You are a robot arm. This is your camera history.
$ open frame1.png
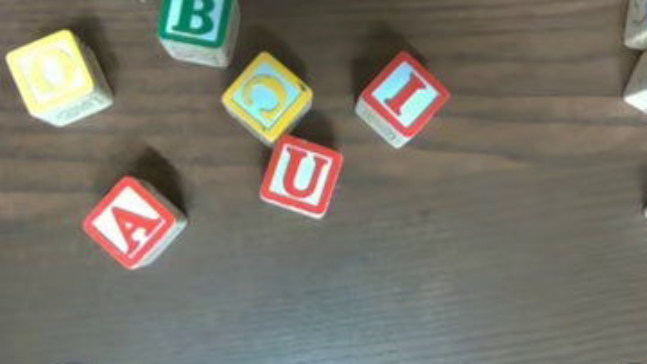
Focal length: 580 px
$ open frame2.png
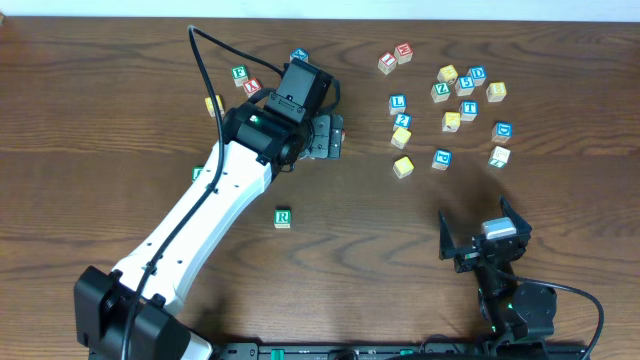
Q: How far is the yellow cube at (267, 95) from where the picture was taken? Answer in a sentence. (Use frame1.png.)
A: The z-distance from the camera to the yellow cube at (267, 95) is 10.1 in.
